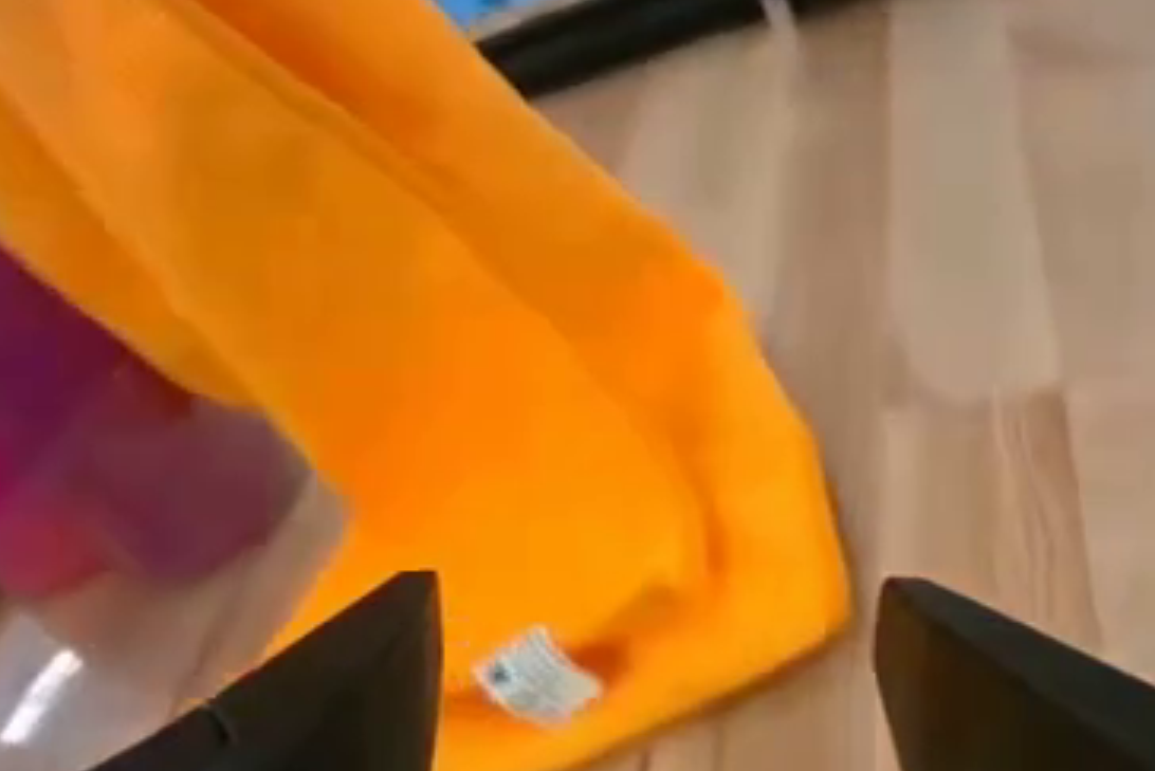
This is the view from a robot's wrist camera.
Would a gripper starting at the right edge of the image have less or more risk of hitting the orange cloth located at [195, 99] than one at the left edge?
Answer: less
Say the orange cloth located at [195, 99] is blown leftward. Does it drift toward the middle or the edge of the image?
Answer: the edge
